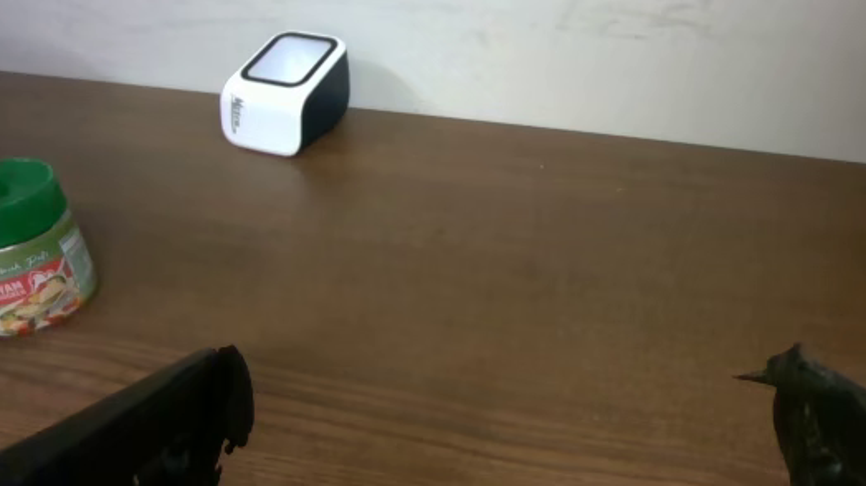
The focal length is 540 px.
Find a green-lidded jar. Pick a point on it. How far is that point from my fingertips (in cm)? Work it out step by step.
Where the fingertips would meet: at (496, 383), depth: about 9.5 cm
Green-lidded jar: at (33, 270), depth: about 29.5 cm
Ahead = object depth - fingertip depth = 29.5 - 9.5 = 20.0 cm
Right of the fingertips: about -25.8 cm
Down from the fingertips: about 1.2 cm
Distance = sqrt(ahead^2 + right^2 + down^2) = sqrt(20.0^2 + (-25.8)^2 + 1.2^2) = 32.7 cm
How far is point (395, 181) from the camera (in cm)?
49.5
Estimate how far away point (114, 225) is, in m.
0.408
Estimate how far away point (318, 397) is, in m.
0.287
